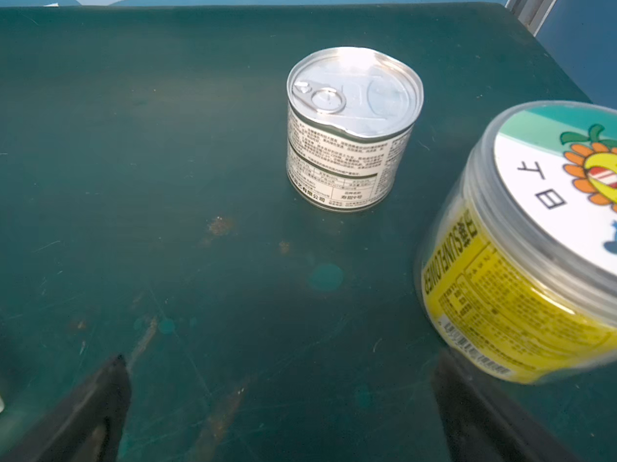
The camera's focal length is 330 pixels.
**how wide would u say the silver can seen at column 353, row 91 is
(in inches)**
around 2.7 in

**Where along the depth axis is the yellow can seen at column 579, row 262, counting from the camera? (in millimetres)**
around 104 mm

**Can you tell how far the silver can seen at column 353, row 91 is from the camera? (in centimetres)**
around 19.5 cm

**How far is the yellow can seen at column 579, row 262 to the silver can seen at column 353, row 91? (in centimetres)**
around 12.8 cm

